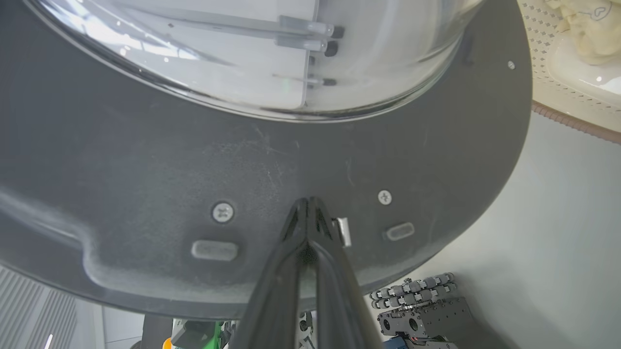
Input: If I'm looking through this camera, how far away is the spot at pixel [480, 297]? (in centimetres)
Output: The spot at pixel [480, 297] sits about 47.1 cm away.
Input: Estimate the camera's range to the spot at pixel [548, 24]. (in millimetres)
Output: 319 mm.
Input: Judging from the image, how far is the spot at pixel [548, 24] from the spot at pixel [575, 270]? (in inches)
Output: About 14.3 in, straight-line.
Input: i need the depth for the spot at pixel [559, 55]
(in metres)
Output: Looks like 0.326 m.
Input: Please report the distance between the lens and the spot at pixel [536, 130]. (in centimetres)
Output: That's 39.3 cm.
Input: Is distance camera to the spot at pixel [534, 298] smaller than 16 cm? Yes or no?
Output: no
